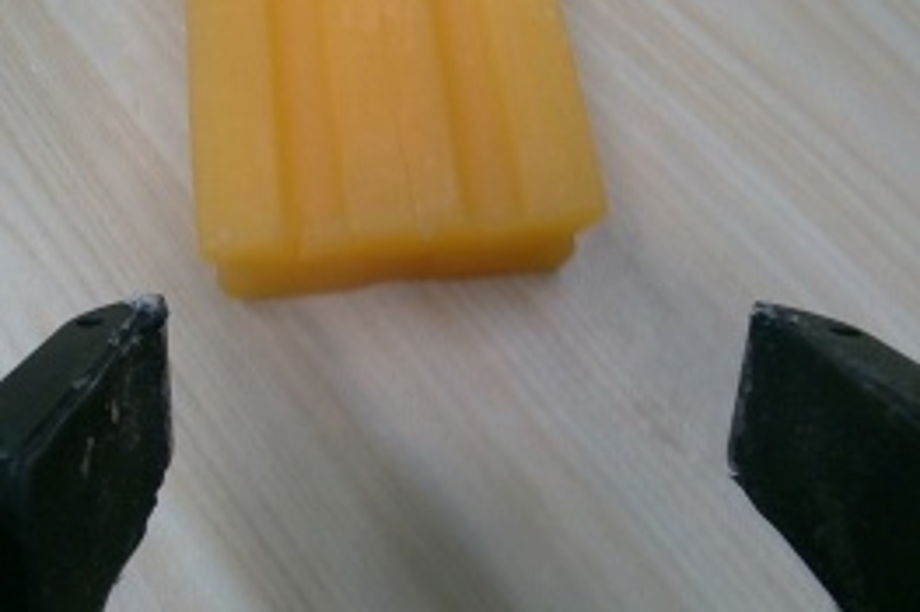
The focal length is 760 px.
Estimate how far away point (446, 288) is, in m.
0.16
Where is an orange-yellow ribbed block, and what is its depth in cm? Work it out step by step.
Location: (397, 145)
Endpoints: (191, 82), (567, 53)
Apparent size = sqrt((567 - 191)^2 + (82 - 53)^2) = 377 px
Actual size: about 7.0 cm
Depth = focal length * actual size / apparent size = 760 * 7.0 / 377 = 14.1 cm
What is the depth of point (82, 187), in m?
0.16
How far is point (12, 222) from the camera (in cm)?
16.1
